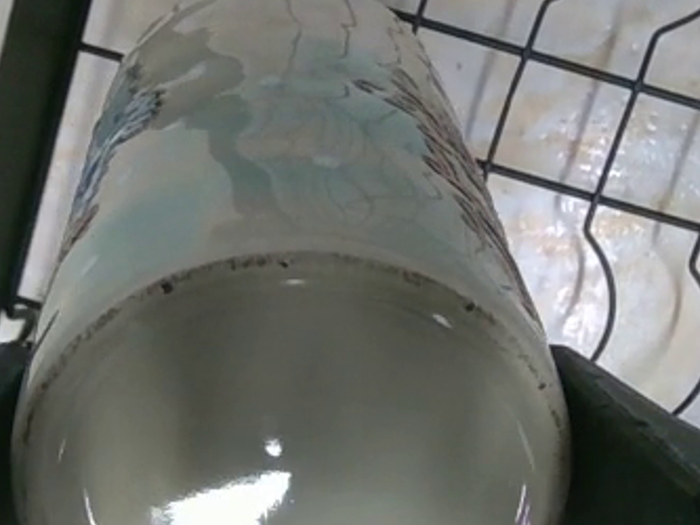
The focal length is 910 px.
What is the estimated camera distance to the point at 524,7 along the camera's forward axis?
30.2cm

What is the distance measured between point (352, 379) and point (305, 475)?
14 millimetres

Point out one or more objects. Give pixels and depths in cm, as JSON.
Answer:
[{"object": "pale green mug", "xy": [284, 190], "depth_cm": 11.4}]

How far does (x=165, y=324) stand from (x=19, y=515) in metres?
0.034

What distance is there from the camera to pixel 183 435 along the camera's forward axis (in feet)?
0.354

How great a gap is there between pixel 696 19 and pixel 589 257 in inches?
3.39

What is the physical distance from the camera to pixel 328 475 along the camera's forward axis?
112mm

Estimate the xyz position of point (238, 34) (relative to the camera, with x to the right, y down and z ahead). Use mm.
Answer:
(-21, -42, 166)

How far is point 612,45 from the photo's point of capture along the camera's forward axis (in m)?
0.303

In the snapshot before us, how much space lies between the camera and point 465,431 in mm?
112

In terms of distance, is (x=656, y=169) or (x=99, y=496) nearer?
(x=99, y=496)

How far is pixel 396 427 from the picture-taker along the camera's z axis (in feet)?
0.363

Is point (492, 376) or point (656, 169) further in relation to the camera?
point (656, 169)

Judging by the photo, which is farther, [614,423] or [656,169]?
[656,169]

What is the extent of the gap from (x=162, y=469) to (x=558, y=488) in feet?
0.162

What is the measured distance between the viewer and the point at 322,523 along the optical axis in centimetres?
11.3

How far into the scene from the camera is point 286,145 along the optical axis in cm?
12.5

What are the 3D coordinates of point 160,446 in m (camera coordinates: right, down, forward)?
(-0.023, 0.022, 0.108)
